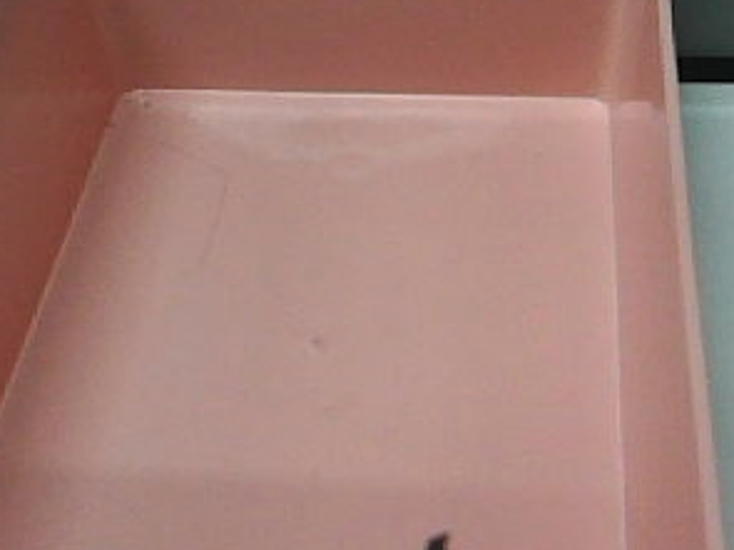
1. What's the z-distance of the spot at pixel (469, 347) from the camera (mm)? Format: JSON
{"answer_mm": 440}
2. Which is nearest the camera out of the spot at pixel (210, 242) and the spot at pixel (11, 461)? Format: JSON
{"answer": "spot at pixel (11, 461)"}
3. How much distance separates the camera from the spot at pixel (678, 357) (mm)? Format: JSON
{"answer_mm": 321}
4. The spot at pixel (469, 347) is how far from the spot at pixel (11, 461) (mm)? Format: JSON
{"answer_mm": 163}
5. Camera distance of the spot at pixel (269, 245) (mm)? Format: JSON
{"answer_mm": 483}
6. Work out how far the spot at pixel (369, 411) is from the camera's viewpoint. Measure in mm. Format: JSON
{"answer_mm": 422}
